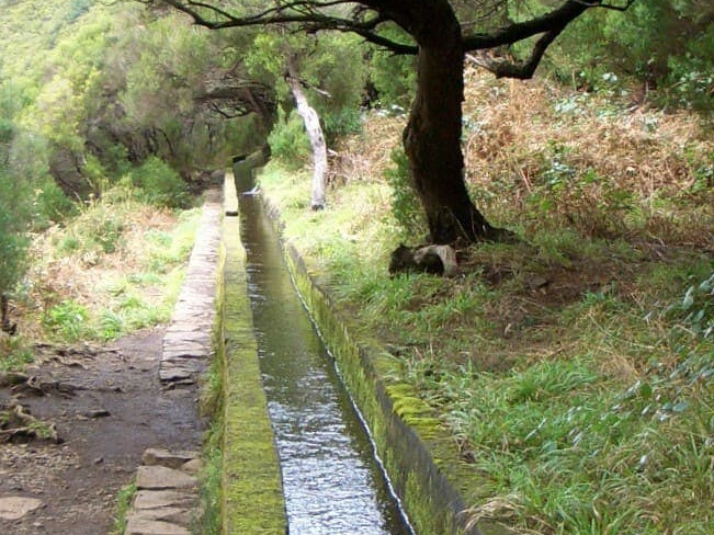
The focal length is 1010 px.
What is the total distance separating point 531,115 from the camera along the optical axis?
12279 millimetres

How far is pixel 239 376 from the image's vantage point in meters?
6.32

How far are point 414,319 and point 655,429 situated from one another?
2.91 meters

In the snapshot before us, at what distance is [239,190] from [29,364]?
54.1 feet

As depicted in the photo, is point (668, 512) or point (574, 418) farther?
point (574, 418)

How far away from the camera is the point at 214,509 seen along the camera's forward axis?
15.4 feet

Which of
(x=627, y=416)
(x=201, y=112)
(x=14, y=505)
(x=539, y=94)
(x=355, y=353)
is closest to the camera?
(x=627, y=416)

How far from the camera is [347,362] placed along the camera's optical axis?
6678mm

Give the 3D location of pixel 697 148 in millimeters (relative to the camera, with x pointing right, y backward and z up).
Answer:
(3274, -9738, 1145)

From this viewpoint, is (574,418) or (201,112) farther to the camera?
(201,112)

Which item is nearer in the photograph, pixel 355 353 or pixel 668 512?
pixel 668 512

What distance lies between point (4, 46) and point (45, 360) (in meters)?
33.3

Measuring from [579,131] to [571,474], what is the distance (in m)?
7.96

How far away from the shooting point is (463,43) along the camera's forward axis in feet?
24.7

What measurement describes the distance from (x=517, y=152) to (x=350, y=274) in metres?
3.18

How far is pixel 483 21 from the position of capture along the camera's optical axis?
8.21 meters

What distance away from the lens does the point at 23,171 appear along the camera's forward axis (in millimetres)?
11042

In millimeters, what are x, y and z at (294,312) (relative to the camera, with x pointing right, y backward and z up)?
(-575, -9302, -419)

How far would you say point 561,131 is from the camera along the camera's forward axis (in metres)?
11.4

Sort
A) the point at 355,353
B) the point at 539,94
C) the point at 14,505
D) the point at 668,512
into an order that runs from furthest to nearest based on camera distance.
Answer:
the point at 539,94 > the point at 355,353 > the point at 14,505 > the point at 668,512

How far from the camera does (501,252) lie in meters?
7.52

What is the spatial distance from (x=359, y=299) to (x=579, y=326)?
7.50 ft

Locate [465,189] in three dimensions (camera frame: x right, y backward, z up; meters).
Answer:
(0.86, -7.97, 0.62)
